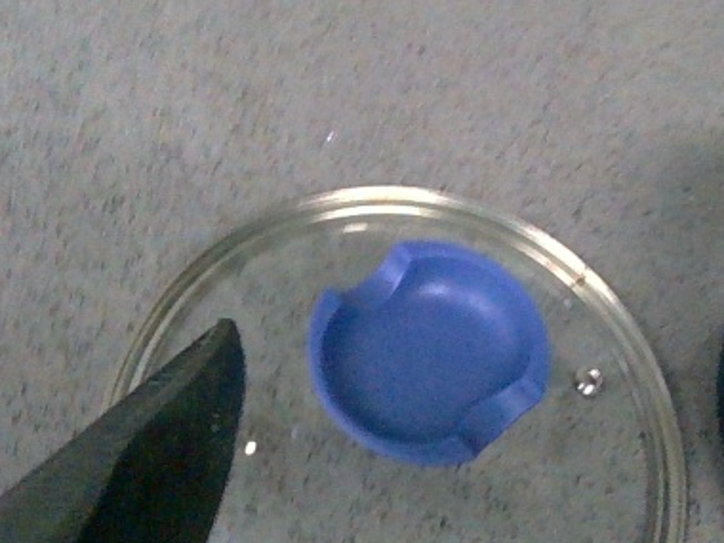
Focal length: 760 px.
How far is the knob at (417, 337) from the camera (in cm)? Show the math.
True size ≈ 5.1 cm
Opposite edges: (376, 273), (487, 444)
Size in the image = √((487 - 376)² + (444 - 273)²) = 204 px
Distance = focal length × true size / size in the image = 760 × 5.1 / 204 = 19.0 cm
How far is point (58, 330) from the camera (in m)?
0.226
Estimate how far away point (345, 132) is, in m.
0.302
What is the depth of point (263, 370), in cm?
22.8
